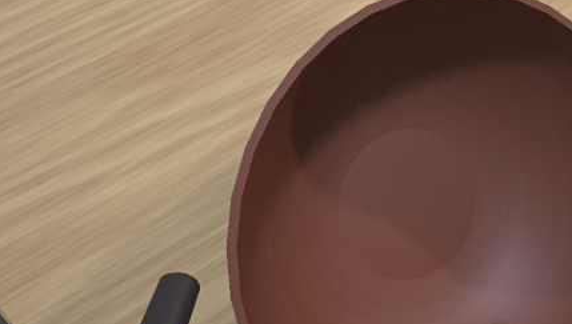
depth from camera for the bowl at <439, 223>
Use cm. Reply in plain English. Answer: From the lens, the bowl at <439, 223> is about 21.9 centimeters away.
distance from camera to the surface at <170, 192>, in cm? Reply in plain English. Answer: The distance from the camera to the surface at <170, 192> is 19.8 centimeters.
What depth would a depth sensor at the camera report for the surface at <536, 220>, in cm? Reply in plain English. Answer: The surface at <536, 220> appears at a camera distance of 21.5 centimeters.
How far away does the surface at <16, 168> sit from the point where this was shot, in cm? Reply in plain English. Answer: The z-distance from the camera to the surface at <16, 168> is 18.8 centimeters.
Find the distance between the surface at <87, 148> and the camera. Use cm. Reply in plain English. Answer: Measured from the camera, the surface at <87, 148> is 19.1 centimeters away.
